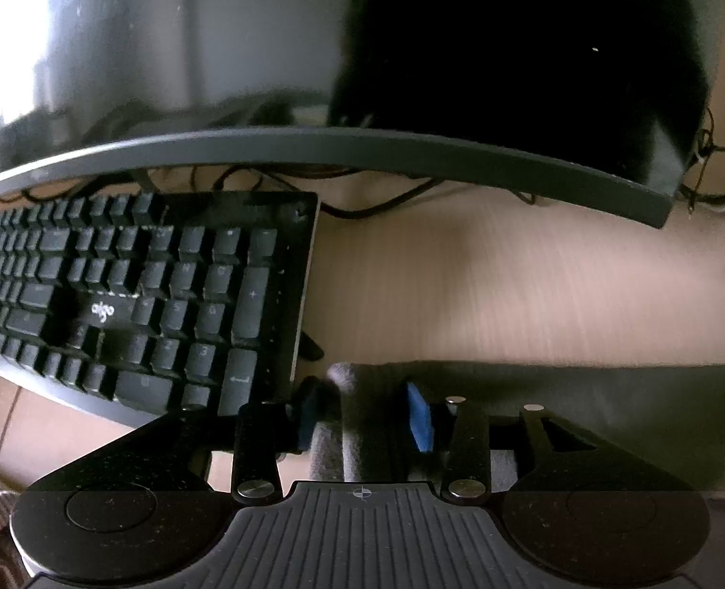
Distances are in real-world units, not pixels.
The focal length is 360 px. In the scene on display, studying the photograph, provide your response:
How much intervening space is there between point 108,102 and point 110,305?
0.105 metres

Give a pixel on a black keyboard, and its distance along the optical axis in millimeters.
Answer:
(135, 298), 156 millimeters

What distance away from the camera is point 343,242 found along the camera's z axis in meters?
0.233

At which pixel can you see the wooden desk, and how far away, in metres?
(503,294), 0.209 metres

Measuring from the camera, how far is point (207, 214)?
0.566 feet

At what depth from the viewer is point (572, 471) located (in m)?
0.059

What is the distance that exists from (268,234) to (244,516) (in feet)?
0.420

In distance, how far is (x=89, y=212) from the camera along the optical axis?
0.173 metres

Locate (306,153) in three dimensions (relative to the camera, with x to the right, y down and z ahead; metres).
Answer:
(-0.022, -0.056, 0.134)

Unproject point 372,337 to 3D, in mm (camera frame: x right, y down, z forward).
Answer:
(5, 23, 190)

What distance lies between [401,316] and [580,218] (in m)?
0.190

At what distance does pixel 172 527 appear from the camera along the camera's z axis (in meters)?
0.046

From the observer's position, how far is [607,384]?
16.8 cm

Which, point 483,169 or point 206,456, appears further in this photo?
point 483,169

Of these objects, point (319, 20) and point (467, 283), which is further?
point (467, 283)

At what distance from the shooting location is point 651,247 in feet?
0.796

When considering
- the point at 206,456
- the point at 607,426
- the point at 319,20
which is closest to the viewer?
the point at 206,456

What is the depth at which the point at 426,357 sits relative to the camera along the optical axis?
183 mm

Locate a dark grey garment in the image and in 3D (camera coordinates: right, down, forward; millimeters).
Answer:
(599, 394), at (134, 56, 165)

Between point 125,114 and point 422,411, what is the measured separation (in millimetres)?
183

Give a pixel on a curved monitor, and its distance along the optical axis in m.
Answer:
[360, 145], 0.130 m
